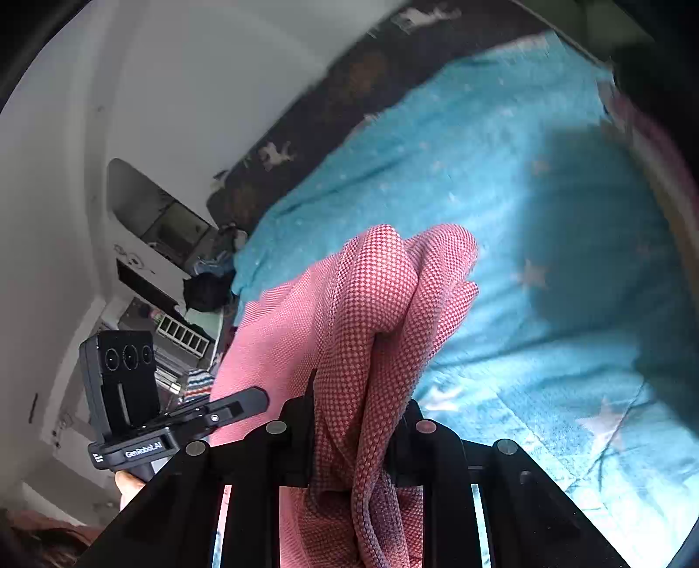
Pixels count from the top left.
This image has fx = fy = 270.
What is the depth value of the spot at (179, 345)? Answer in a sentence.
It's roughly 364.8 cm from the lens.

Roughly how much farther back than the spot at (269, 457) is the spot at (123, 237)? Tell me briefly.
by 228.0 cm

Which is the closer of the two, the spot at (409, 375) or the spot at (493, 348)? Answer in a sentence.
The spot at (409, 375) is in front.

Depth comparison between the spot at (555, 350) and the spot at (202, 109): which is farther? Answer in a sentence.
That's the spot at (202, 109).

